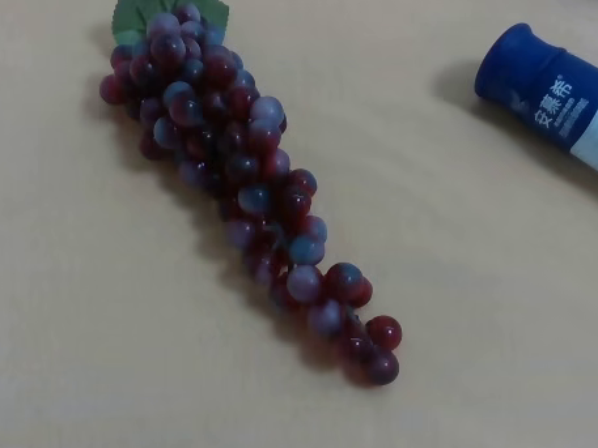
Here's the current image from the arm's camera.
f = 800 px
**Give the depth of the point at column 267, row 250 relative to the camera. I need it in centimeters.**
I'd say 41.1cm.

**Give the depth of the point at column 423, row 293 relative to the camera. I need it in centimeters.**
I'd say 42.5cm.

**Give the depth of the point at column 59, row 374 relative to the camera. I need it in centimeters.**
I'd say 39.2cm.

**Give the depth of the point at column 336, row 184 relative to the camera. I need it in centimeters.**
I'd say 46.7cm.

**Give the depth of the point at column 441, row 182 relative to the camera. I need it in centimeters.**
I'd say 47.0cm.

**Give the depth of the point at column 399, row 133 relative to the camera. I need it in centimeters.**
I'd say 49.1cm.

